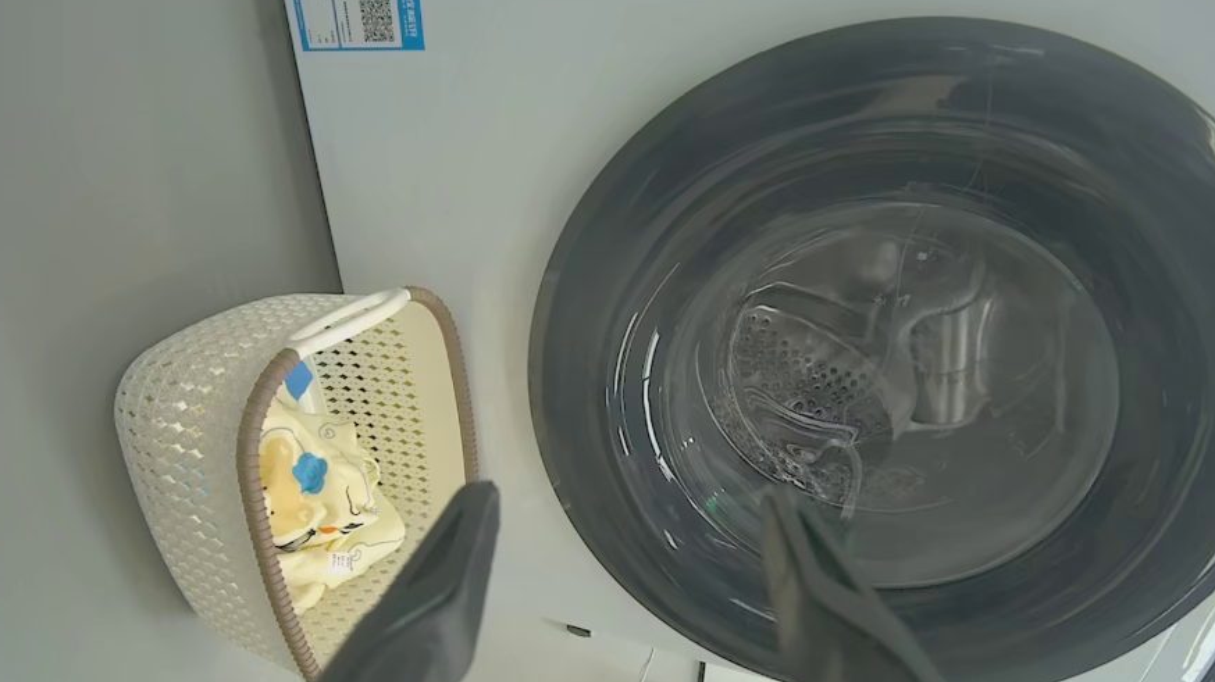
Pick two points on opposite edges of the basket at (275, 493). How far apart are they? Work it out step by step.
Actual size ~ 24.5 cm
Endpoints: (152, 530), (472, 434)
Size in the image = sqrt((472 - 152)**2 + (530 - 434)**2) = 334 px
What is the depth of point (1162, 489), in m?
0.41
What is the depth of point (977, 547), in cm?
49.0
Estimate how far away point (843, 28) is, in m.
0.36
